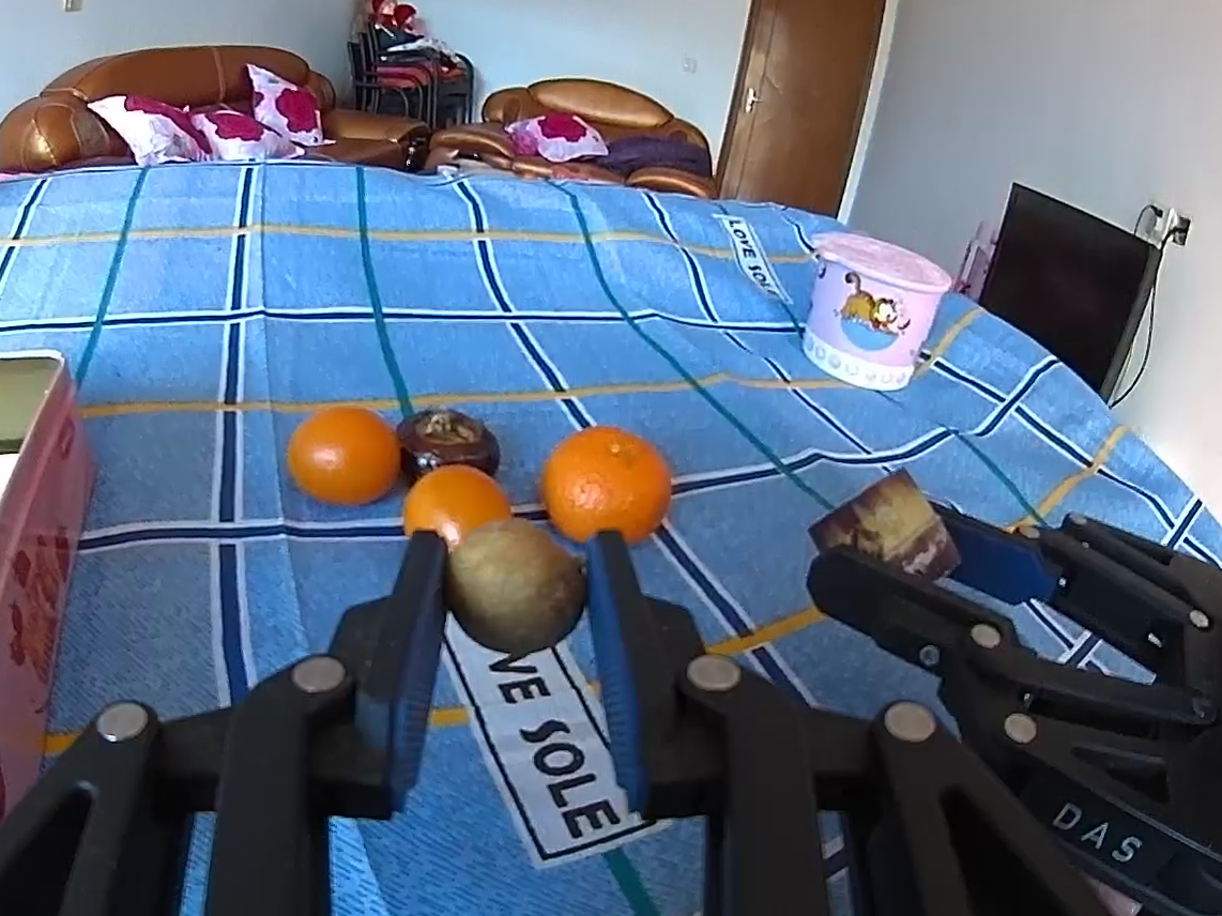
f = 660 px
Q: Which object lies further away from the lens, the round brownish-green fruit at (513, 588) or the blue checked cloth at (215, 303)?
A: The blue checked cloth, it's more distant.
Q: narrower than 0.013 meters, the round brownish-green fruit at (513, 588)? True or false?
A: False
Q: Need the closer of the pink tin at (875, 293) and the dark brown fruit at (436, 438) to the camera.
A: It looks like the dark brown fruit is nearer.
